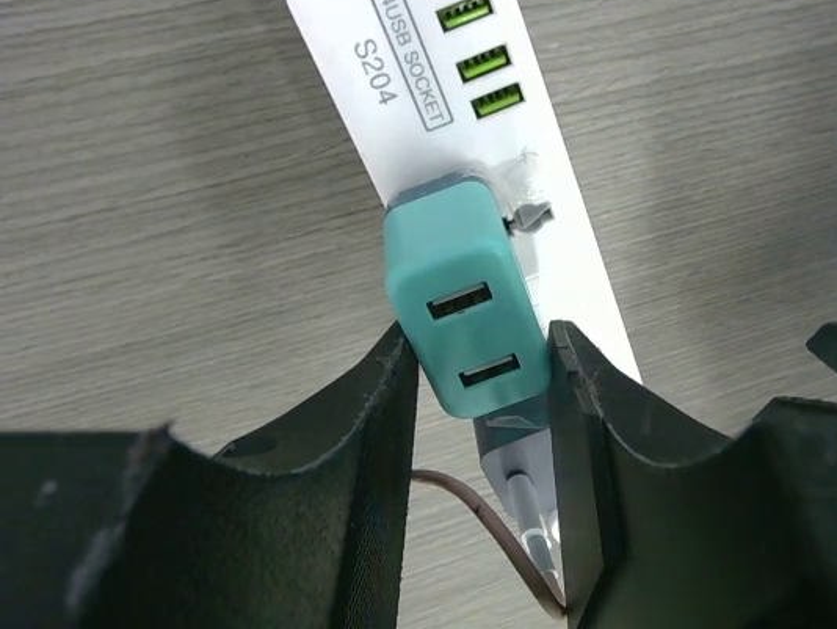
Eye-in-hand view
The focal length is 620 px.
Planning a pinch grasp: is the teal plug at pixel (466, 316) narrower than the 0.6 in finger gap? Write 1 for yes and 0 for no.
0
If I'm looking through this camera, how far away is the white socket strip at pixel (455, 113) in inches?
6 in
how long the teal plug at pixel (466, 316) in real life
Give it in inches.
2 in
